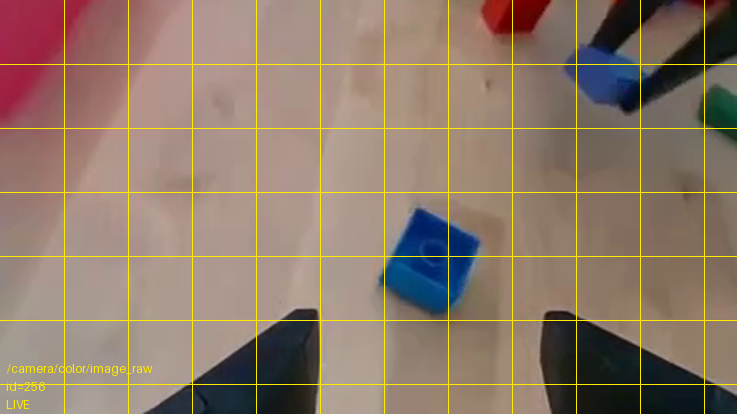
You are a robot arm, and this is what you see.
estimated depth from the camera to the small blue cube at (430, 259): 259mm
